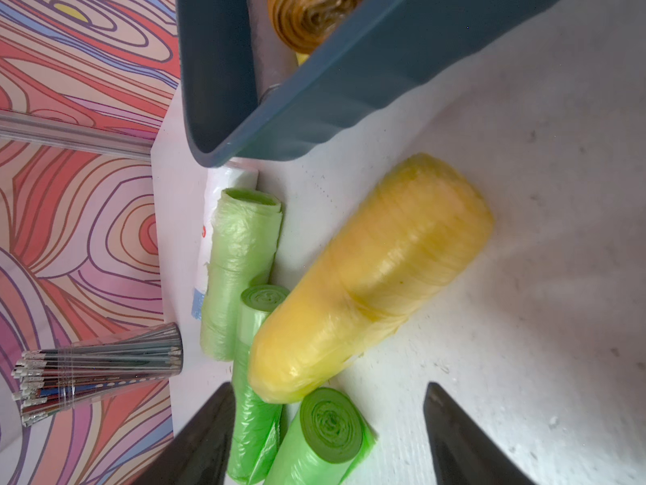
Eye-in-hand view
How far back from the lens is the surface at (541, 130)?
103 mm.
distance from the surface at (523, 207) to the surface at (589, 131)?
30 mm.
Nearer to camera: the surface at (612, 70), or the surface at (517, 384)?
The surface at (612, 70).
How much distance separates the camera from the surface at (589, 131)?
93 mm.
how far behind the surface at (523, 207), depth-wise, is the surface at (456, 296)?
20 mm.
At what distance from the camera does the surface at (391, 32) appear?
81 mm.
